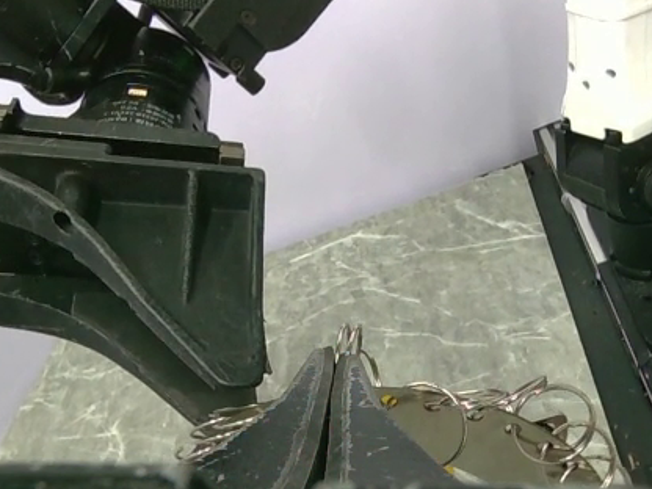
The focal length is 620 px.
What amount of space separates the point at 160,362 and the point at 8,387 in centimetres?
73.2

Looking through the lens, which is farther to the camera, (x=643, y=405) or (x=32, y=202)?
(x=643, y=405)

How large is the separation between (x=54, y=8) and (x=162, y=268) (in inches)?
5.17

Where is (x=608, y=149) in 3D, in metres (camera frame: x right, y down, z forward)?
(0.198, -0.066, 0.423)

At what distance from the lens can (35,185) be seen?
207 mm

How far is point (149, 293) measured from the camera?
19.2cm

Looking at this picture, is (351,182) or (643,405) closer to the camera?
(643,405)

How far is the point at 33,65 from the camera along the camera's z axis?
26.5 centimetres

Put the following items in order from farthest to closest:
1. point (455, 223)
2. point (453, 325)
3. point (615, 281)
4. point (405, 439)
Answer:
point (455, 223) > point (453, 325) > point (615, 281) > point (405, 439)

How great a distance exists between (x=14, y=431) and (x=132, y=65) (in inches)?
26.59

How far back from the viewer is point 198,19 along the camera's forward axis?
26.7 cm

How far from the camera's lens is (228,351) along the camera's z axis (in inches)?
7.13

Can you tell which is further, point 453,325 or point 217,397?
point 453,325

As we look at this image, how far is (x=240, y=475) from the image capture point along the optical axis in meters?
0.07

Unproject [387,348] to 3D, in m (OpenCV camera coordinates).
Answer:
(0.061, 0.102, 0.591)

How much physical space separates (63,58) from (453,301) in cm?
43.0

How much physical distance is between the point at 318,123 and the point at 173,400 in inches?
24.42

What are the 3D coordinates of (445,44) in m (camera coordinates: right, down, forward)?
(0.139, -0.229, 0.719)

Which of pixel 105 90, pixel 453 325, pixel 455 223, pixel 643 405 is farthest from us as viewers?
pixel 455 223

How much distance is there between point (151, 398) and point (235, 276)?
556 millimetres

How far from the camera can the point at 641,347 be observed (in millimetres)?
457

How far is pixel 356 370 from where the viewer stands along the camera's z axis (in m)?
0.13

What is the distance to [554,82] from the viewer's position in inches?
28.92
